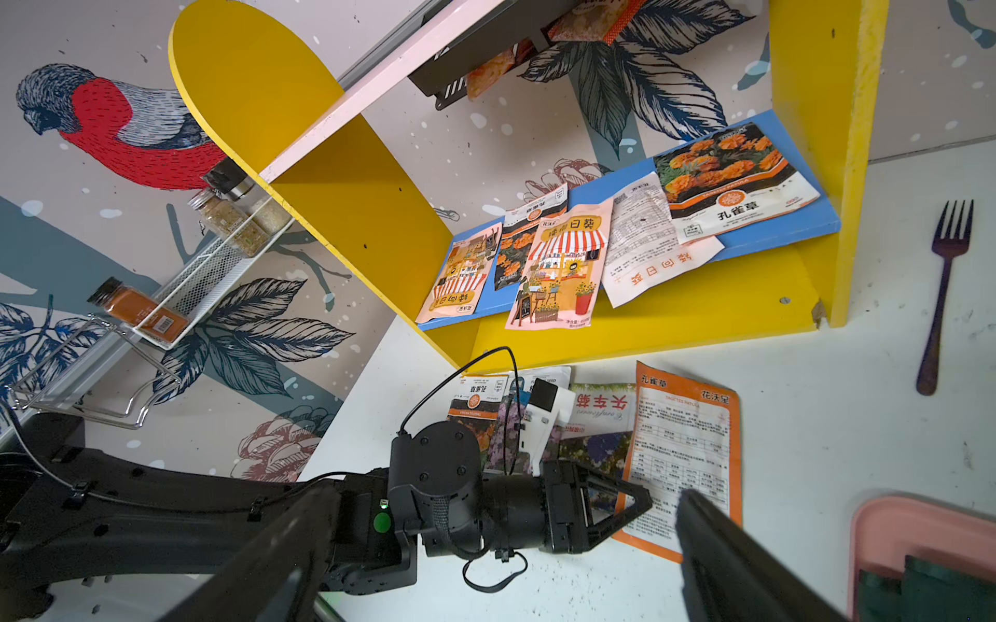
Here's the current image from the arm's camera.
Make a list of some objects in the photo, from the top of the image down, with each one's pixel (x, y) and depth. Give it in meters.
1. snack bag: [481, 79]; 0.449 m
2. yellow shelf: [254, 87]; 0.388 m
3. glass spice jar: [219, 215]; 0.580 m
4. white metal rack: [203, 282]; 0.593 m
5. glass spice jar: [126, 304]; 0.502 m

